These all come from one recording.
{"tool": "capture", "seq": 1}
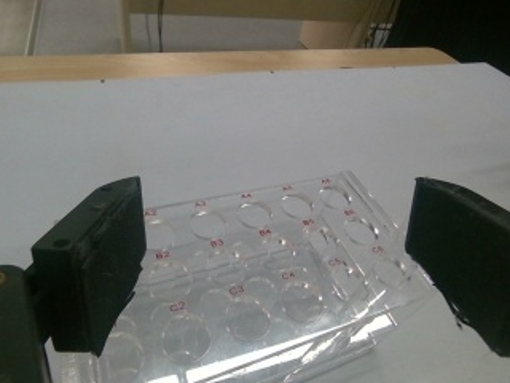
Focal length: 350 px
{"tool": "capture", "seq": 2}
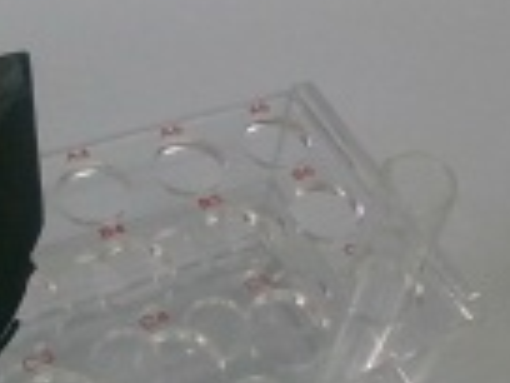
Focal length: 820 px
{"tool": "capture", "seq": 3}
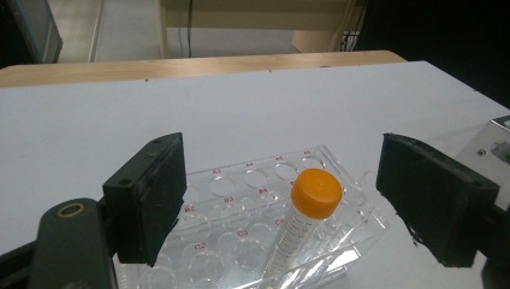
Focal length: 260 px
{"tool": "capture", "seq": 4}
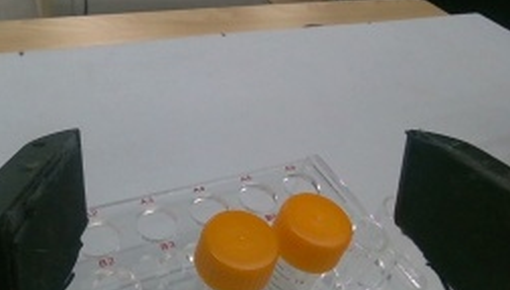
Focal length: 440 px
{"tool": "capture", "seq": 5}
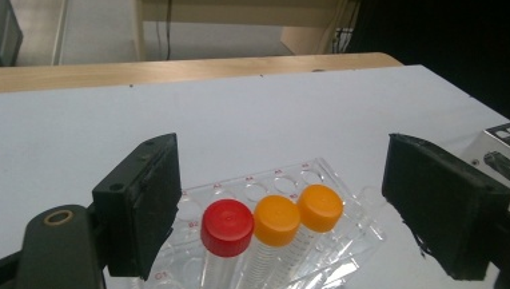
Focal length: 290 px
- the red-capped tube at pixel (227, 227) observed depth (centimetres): 11.1
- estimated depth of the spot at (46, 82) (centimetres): 39.3
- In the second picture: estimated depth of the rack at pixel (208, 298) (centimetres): 17.5
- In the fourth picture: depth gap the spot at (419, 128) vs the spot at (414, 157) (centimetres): 30.2
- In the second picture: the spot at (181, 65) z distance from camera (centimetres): 32.7
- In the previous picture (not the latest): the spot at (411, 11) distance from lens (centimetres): 66.9
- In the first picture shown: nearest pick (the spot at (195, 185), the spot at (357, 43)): spot at (195, 185)
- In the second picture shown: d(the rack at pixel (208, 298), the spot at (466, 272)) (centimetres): 13.2
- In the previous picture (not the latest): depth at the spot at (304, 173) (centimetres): 21.8
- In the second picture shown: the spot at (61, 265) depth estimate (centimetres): 17.5
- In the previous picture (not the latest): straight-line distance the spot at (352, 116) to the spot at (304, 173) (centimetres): 19.0
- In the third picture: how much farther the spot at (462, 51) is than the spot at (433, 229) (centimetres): 89.6
